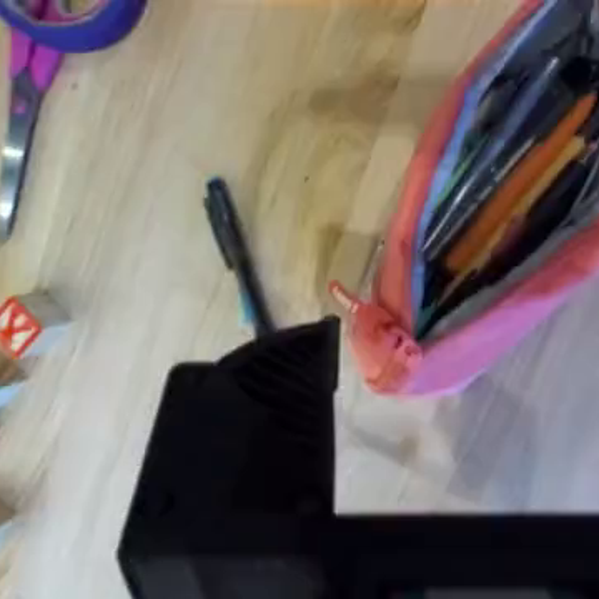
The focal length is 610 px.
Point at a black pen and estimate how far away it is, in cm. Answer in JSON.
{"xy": [223, 218], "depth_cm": 36.9}
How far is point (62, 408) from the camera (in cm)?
41.2
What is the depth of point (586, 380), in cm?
35.2
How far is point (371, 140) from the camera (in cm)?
35.9
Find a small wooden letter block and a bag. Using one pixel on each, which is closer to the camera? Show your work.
Small wooden letter block: at (29, 323), depth ~ 37.5 cm
Bag: at (413, 365), depth ~ 27.5 cm
Comparison: 27.5 < 37.5
Answer: bag
